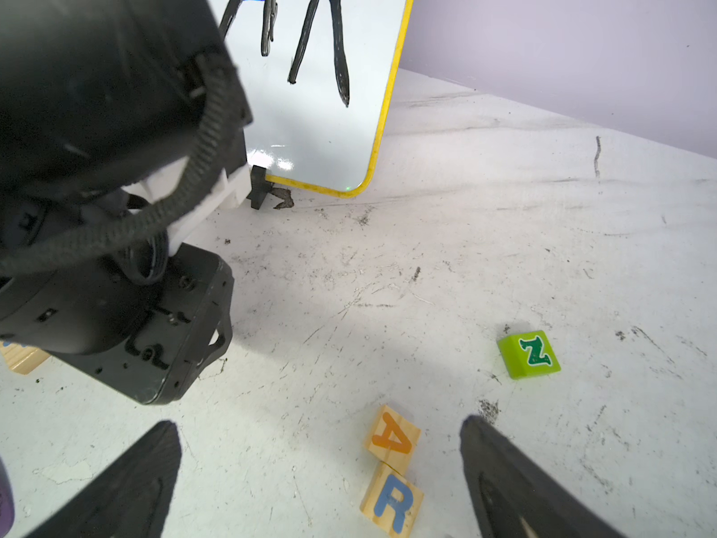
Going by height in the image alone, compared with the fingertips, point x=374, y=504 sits lower.
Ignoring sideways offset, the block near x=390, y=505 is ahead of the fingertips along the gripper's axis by 4cm.
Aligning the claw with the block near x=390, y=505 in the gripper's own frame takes 5cm to the right and 12cm down.
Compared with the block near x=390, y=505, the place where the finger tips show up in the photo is higher.
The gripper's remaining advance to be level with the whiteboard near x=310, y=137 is 24cm.
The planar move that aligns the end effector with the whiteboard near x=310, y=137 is 1cm to the left and 6cm up.
